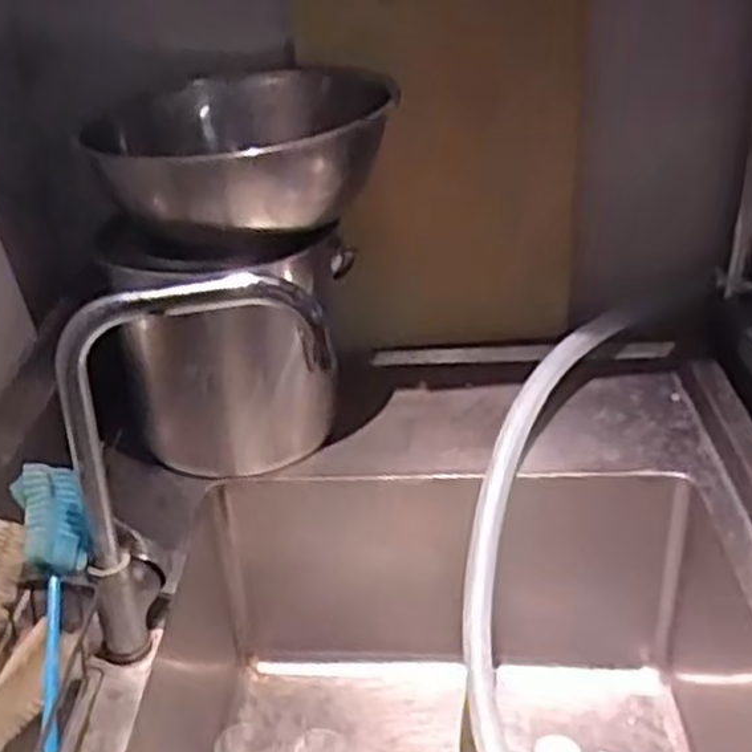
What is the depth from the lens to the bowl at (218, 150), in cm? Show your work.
Edges: (77, 140), (383, 140)
Real span across the line of sight ≈ 31.7 cm
Span in the image = 383 − 77 = 306 px
Focal length ≈ 920 px
Depth = focal length × real span ÷ span in the image = 920 × 31.7 ÷ 306 = 95.3 cm
